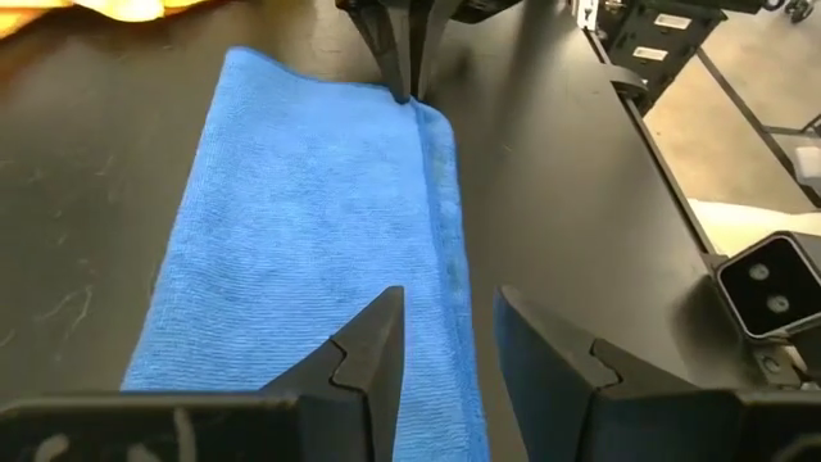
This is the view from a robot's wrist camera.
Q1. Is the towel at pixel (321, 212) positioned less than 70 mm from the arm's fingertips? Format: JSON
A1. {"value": false}

